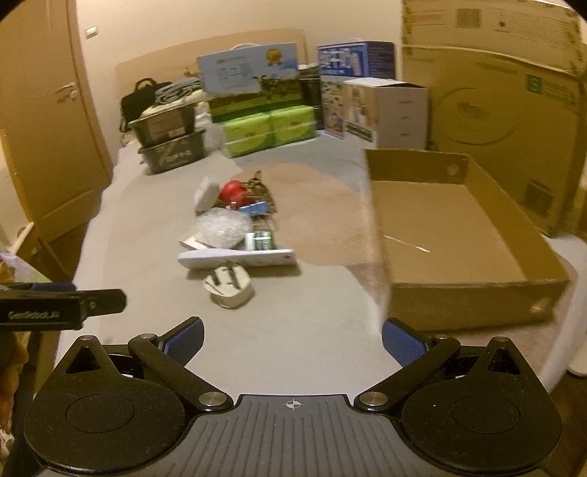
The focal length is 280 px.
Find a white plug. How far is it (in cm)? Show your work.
Pixel: (229, 288)
Endpoints: (211, 297), (248, 275)
Apparent size = sqrt((248 - 211)^2 + (297 - 275)^2) = 43 px
Actual size ≈ 4.8 cm
Depth = focal length * actual size / apparent size = 280 * 4.8 / 43 = 31.3 cm
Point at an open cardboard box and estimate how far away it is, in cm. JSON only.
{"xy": [473, 299], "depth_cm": 20.0}
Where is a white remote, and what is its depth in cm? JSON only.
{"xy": [239, 258], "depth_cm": 31.5}
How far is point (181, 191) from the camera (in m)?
0.555
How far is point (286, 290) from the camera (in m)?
0.303
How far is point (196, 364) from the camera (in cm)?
23.8
